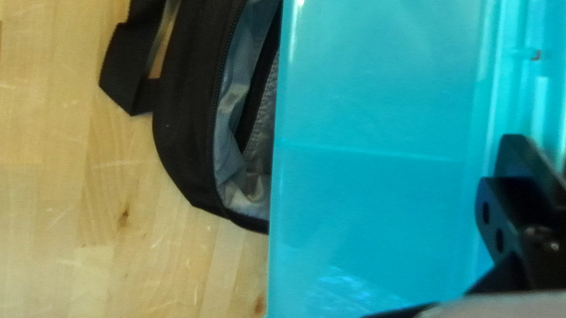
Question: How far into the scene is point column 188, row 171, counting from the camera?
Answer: Point column 188, row 171 sits about 400 mm away.

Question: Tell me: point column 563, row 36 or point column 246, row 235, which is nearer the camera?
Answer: Point column 563, row 36 is nearer.

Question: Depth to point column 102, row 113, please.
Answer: Point column 102, row 113 sits about 393 mm away.

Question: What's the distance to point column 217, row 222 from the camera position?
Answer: It's roughly 474 mm from the lens.

